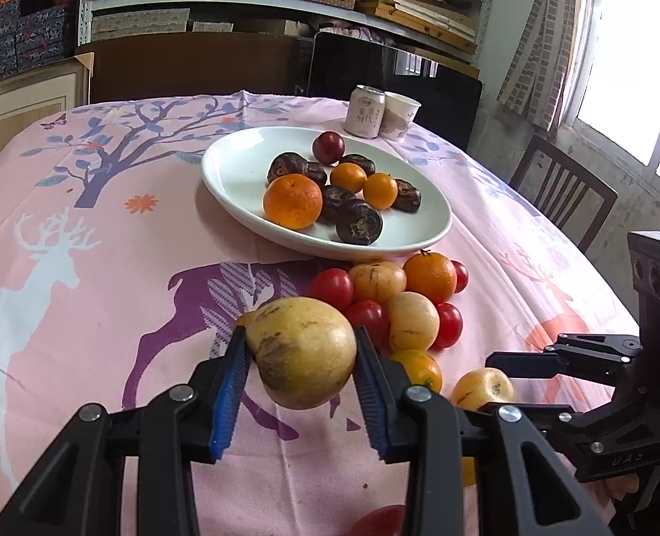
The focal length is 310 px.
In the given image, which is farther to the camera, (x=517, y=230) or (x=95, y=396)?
(x=517, y=230)

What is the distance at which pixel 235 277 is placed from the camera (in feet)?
0.709

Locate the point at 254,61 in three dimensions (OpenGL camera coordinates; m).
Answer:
(-0.275, 0.805, -0.991)

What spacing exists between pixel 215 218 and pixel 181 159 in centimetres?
13.2

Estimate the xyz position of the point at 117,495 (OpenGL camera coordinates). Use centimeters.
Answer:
(-5.2, -6.0, -4.9)

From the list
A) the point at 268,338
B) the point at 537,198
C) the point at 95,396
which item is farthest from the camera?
the point at 537,198

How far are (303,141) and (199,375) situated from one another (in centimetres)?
36.0

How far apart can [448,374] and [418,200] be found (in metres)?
0.198

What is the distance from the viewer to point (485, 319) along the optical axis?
9.46 inches

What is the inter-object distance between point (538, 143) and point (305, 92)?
0.906 m

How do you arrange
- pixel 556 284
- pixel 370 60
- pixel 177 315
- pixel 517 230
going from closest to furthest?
1. pixel 177 315
2. pixel 556 284
3. pixel 517 230
4. pixel 370 60

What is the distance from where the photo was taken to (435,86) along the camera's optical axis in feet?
4.131

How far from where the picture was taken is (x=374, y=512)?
11.0 centimetres

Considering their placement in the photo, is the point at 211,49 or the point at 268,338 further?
the point at 211,49

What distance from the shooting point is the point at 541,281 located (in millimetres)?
305

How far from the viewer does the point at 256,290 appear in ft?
0.694

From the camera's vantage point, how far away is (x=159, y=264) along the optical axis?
8.04 inches

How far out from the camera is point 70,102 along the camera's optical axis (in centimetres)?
70.1

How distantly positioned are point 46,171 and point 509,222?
62.1 centimetres

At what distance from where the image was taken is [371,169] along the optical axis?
0.358 metres

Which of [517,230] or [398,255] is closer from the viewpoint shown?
[398,255]

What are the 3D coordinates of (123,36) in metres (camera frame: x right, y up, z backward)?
(-0.753, 0.880, -0.725)

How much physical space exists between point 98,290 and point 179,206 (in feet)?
0.376
